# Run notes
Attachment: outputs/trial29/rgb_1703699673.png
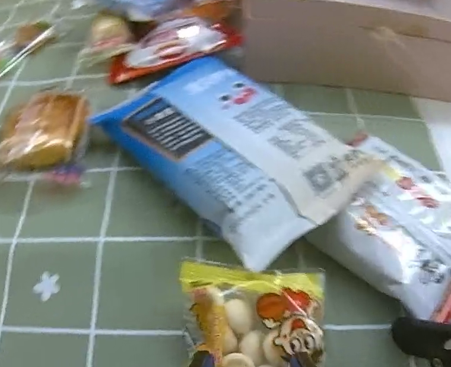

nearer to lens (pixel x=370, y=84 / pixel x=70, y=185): Pixel x=70, y=185
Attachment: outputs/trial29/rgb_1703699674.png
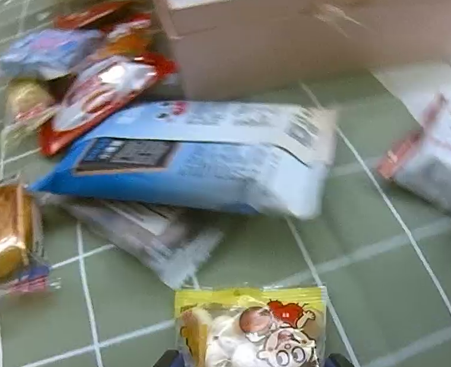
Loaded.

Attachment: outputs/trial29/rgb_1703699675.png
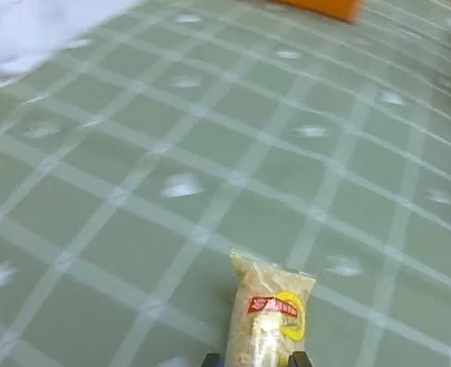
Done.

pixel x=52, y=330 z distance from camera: 7 inches
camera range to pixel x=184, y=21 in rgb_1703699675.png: 16 inches
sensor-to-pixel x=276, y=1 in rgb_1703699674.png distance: 9 inches
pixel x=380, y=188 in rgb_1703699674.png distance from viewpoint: 8 inches
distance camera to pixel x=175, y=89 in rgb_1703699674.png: 11 inches
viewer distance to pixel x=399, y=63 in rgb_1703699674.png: 11 inches
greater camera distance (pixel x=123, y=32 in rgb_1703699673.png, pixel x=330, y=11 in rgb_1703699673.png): Pixel x=123, y=32 in rgb_1703699673.png
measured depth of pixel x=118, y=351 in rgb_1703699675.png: 7 inches
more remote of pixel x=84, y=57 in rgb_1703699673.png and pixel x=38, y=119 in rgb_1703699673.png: Pixel x=84, y=57 in rgb_1703699673.png
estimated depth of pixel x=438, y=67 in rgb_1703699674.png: 11 inches
